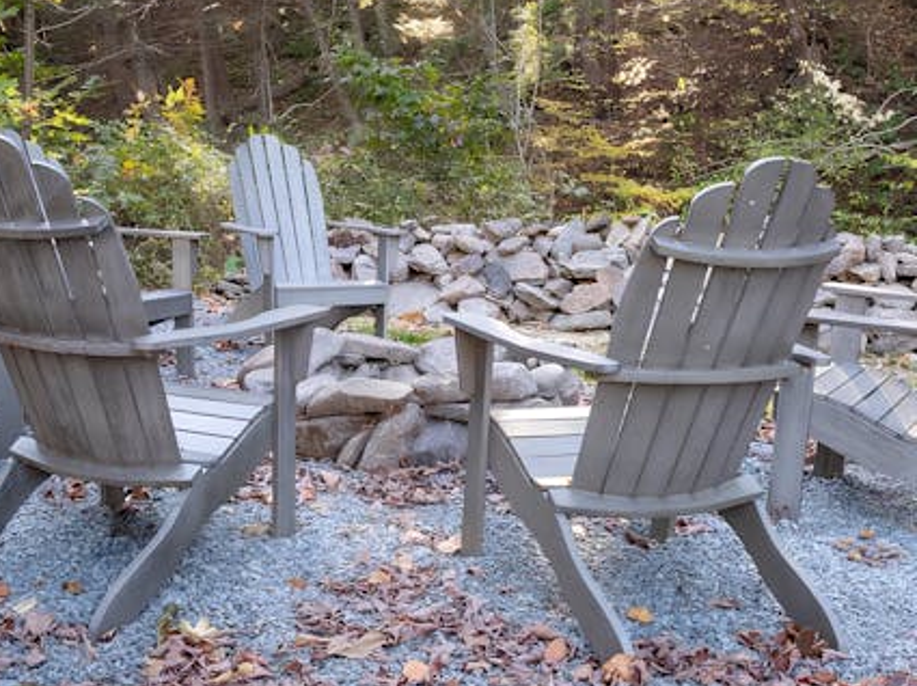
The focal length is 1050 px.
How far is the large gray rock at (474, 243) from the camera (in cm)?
586.5
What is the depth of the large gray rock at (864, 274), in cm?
541.4
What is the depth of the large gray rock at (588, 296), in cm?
548.4
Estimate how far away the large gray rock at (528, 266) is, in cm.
571.1
